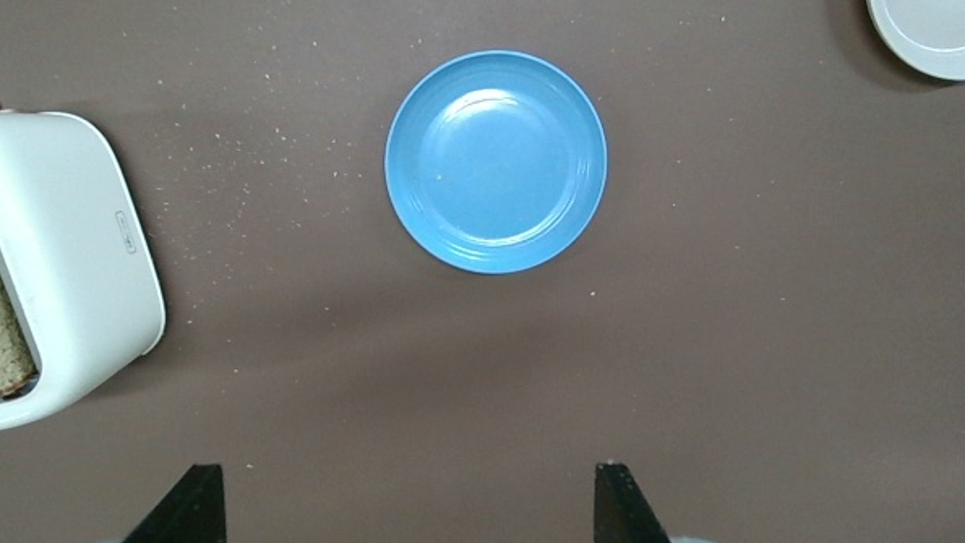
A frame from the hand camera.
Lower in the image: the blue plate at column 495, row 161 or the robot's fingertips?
the robot's fingertips
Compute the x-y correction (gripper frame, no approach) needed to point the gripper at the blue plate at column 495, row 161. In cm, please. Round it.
5 centimeters right, then 10 centimeters up
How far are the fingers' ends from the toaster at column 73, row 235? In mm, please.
408 millimeters
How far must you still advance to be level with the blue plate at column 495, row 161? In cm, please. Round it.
42 centimeters
